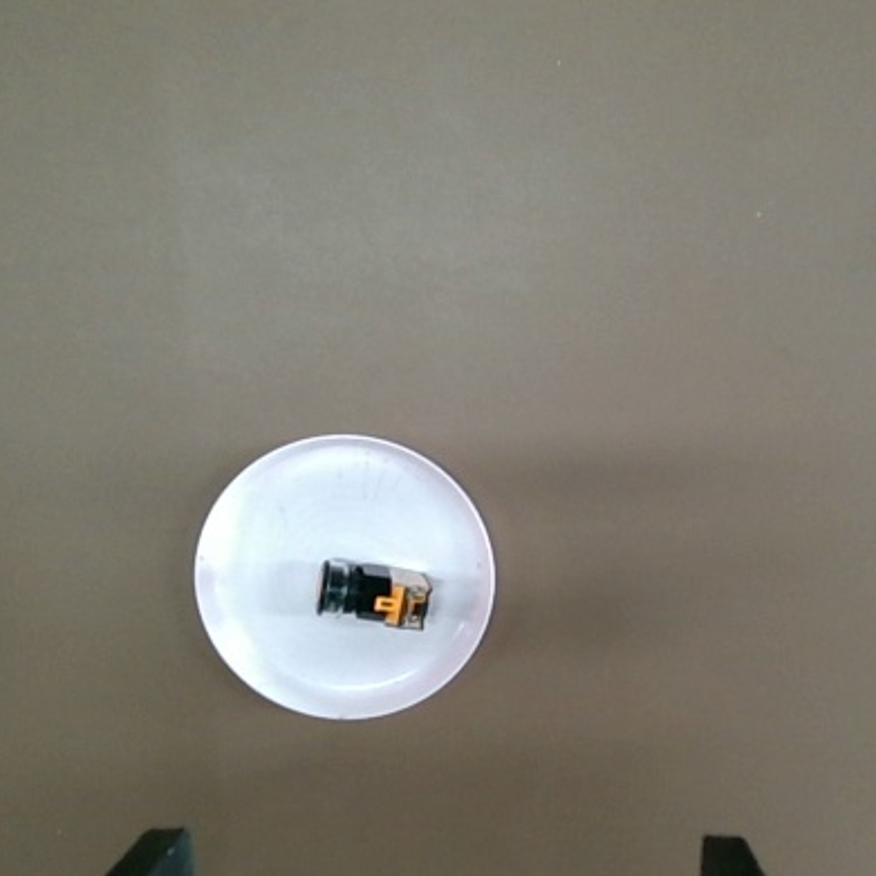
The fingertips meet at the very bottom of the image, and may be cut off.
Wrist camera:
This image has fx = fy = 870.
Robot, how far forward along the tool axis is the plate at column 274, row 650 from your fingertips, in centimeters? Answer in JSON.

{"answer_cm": 39.7}

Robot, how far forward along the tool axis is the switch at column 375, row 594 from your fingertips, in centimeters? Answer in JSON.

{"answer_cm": 36.3}

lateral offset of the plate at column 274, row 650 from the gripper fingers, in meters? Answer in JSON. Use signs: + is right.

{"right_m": -0.140}

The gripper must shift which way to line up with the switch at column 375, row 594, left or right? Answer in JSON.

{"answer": "left"}

